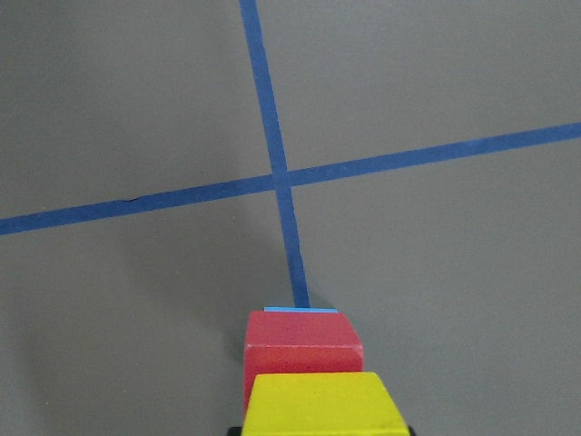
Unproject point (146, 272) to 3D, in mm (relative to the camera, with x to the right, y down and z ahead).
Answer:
(-92, 34, 269)

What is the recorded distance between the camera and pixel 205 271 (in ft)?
0.890

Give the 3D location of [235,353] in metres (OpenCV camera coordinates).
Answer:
(-0.036, 0.088, 0.277)

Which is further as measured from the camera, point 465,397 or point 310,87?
point 465,397

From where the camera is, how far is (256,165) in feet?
0.877

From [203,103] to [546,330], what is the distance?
0.274 metres

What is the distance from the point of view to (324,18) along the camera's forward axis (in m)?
0.262

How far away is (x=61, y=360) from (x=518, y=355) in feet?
0.998

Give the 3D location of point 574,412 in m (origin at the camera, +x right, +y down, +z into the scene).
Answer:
(0.199, 0.136, 0.294)

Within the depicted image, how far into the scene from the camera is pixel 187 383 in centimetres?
27.7

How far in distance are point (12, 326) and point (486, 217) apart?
314mm

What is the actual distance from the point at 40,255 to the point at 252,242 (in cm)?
13.3

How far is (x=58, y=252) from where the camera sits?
0.868 feet

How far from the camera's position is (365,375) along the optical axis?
17.1cm

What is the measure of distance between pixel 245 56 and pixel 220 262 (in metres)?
0.130

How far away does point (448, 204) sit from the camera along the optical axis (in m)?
0.277

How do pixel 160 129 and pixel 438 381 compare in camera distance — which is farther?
pixel 438 381

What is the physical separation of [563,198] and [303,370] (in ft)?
0.710

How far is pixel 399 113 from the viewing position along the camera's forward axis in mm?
270

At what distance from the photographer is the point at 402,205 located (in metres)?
0.275

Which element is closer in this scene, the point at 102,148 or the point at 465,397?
the point at 102,148
